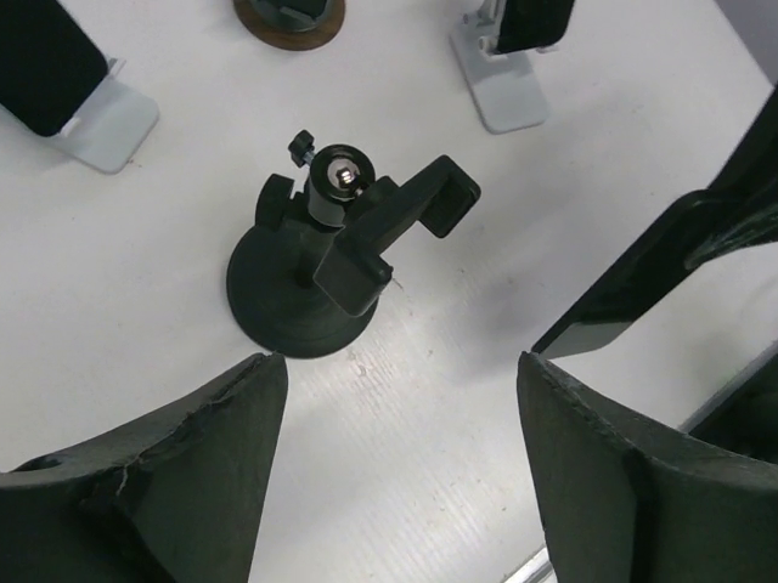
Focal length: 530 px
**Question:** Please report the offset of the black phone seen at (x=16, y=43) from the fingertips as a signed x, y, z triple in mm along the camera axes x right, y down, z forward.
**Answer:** (-218, -162, 145)

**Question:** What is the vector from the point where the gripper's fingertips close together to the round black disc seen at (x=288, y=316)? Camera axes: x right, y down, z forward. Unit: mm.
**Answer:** (-80, -5, 227)

